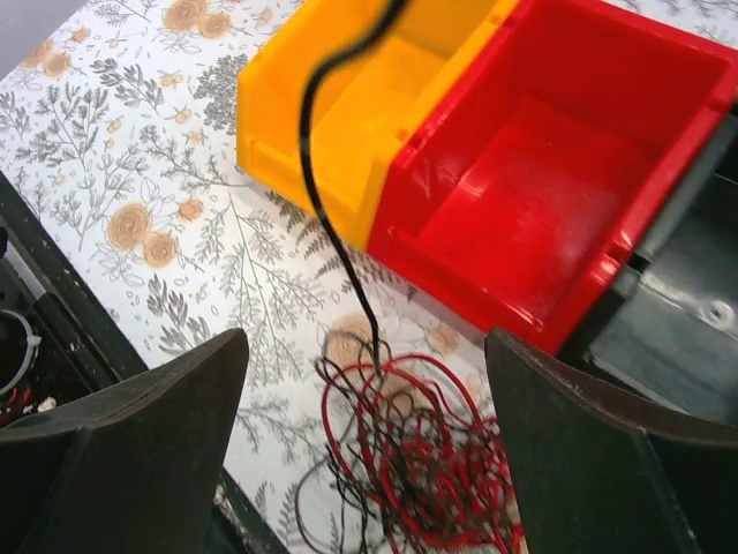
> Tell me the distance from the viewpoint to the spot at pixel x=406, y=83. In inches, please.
Close to 13.6 in.
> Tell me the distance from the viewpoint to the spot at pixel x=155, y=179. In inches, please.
Close to 14.6 in.
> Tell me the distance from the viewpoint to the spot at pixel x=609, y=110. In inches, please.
Close to 11.1 in.
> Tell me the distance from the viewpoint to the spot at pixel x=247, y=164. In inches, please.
Close to 12.3 in.
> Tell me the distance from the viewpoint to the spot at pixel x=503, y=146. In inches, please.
Close to 12.3 in.
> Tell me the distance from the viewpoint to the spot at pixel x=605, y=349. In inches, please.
Close to 10.2 in.
